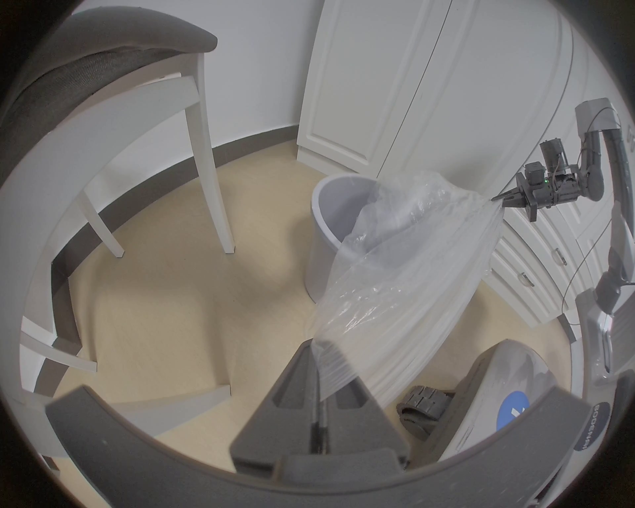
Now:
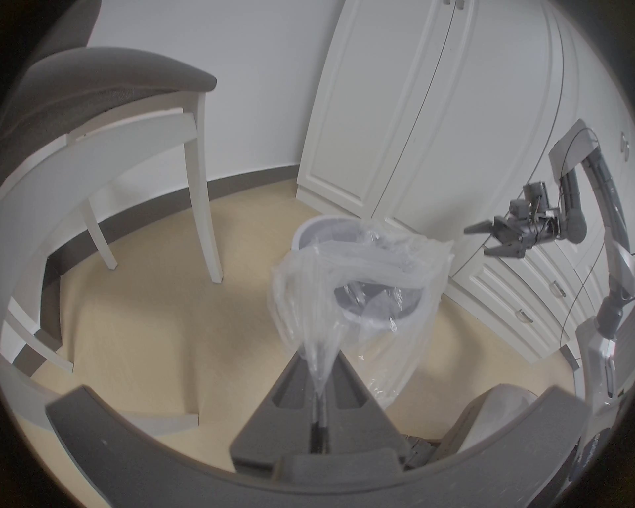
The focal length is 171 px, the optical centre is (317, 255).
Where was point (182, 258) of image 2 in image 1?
[190, 233]
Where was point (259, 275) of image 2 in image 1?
[271, 241]
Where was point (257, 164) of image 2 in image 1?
[253, 128]
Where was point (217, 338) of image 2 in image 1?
[238, 307]
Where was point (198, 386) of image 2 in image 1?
[226, 357]
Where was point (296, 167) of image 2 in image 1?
[295, 127]
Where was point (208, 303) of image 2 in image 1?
[223, 274]
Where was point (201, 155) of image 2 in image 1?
[204, 121]
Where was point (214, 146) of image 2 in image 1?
[207, 114]
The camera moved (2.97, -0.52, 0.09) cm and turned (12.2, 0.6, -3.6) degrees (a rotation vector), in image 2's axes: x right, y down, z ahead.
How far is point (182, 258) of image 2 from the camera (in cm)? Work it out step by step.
Same point in image 1: (190, 233)
Lens distortion: too large to triangulate
Depth by eye ≈ 44.0 cm
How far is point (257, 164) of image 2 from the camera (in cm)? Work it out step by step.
Same point in image 1: (253, 128)
Lens distortion: too large to triangulate
Depth by eye ≈ 78.1 cm
